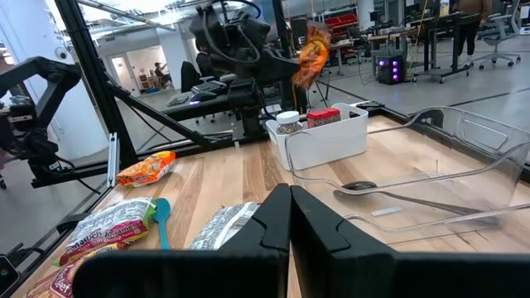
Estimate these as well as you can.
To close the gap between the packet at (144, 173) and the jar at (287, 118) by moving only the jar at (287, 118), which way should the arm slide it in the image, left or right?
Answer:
left
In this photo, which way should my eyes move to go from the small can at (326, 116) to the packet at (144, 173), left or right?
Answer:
left
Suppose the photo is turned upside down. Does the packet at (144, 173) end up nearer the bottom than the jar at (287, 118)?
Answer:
no
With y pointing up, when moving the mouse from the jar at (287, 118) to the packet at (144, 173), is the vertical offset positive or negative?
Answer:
negative
